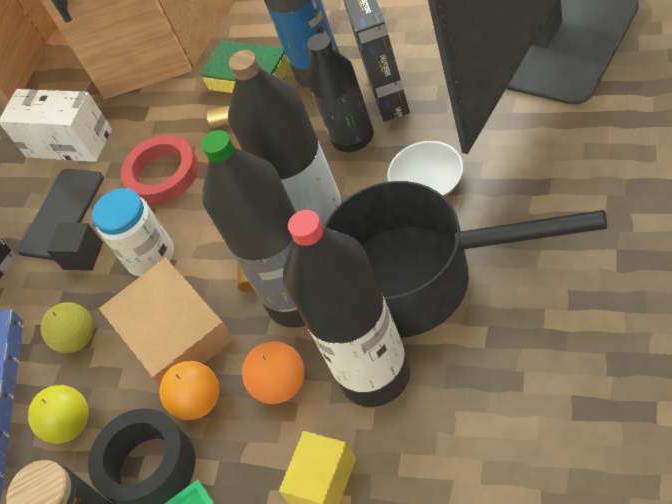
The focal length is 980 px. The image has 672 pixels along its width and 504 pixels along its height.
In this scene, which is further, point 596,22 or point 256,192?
point 596,22

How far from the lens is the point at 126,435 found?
116.8 centimetres

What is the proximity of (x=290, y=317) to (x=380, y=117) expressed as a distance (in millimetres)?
351

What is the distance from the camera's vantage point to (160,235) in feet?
4.28

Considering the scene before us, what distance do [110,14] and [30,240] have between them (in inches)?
13.65

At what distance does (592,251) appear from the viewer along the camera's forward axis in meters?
1.19

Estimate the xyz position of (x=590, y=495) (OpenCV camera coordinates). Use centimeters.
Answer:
(26.8, 25.7, 102.0)

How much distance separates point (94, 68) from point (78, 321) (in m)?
0.45

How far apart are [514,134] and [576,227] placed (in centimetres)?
27.8

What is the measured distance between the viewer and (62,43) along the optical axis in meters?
1.66

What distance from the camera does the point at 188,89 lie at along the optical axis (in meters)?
1.53

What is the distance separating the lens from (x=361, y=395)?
3.674ft

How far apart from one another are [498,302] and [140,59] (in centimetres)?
69.4

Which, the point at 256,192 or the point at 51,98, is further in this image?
the point at 51,98

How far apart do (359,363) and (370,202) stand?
9.81 inches

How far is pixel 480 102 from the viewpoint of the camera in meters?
1.20

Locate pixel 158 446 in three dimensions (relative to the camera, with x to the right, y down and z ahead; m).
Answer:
(-0.213, 0.234, 1.185)

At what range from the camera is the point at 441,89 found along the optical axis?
1397 millimetres

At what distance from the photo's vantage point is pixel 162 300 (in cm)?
125.0

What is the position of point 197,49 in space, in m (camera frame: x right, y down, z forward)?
(-0.219, -0.320, 1.555)
